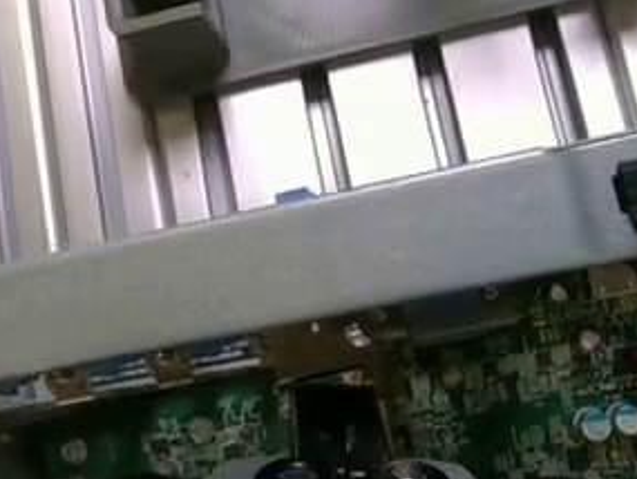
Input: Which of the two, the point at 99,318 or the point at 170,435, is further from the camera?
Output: the point at 170,435
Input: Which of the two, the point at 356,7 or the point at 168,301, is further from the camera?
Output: the point at 356,7
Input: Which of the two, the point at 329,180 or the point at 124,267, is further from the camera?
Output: the point at 329,180
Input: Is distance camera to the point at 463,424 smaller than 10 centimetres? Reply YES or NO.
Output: NO
